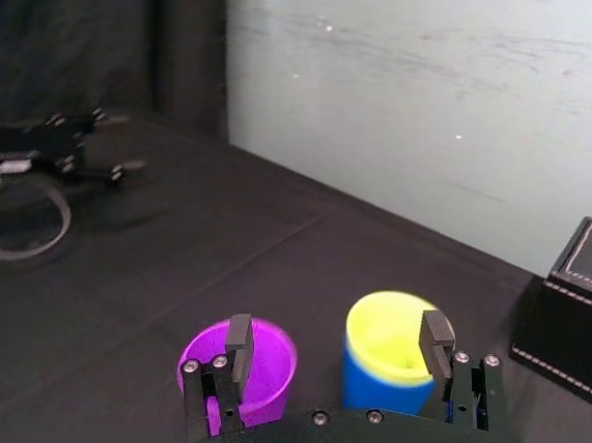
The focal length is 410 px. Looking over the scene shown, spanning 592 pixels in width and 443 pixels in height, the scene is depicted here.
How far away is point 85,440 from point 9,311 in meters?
0.162

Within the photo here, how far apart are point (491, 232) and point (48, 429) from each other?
2.307 feet

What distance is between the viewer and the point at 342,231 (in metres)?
0.505

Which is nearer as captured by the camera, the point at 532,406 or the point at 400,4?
the point at 532,406

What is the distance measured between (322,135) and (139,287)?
63.0 cm

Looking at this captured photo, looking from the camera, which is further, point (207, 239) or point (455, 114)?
point (455, 114)

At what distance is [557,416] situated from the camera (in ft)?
0.980

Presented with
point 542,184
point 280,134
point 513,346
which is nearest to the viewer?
point 513,346

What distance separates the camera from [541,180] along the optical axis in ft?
2.110

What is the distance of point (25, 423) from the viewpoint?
277 millimetres

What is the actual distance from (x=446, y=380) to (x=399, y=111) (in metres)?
0.701

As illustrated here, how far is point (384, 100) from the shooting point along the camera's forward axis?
796mm

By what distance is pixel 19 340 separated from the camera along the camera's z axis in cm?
33.6

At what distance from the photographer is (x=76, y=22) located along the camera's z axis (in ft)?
2.505

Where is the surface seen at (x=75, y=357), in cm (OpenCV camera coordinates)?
(-17.4, 10.8, 32.5)

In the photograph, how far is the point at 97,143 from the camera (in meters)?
0.701

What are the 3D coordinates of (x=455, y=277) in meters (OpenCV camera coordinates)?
(0.174, 0.062, 0.438)

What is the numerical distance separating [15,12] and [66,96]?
6.06 inches

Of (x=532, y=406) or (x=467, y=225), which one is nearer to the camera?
(x=532, y=406)

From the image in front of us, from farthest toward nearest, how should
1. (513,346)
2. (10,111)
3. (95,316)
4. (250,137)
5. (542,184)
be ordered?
1. (250,137)
2. (10,111)
3. (542,184)
4. (95,316)
5. (513,346)

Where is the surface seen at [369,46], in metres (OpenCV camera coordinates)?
(0.142, -0.338, 0.779)

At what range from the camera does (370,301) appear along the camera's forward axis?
26.3 centimetres

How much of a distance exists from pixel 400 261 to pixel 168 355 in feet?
0.865
